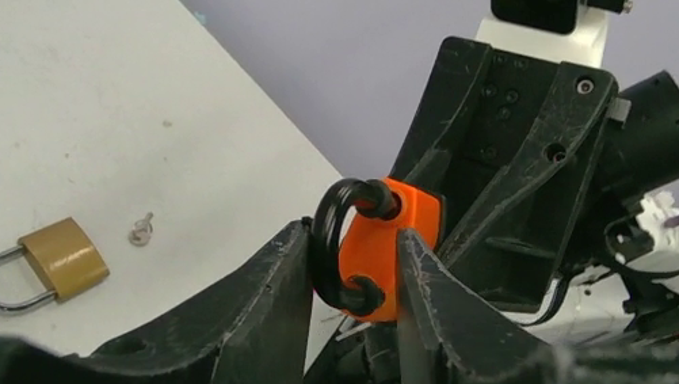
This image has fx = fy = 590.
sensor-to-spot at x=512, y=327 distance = 8.0 cm
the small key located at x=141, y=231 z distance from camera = 61.4 cm
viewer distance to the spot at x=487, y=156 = 24.8 cm
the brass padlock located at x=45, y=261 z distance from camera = 52.5 cm
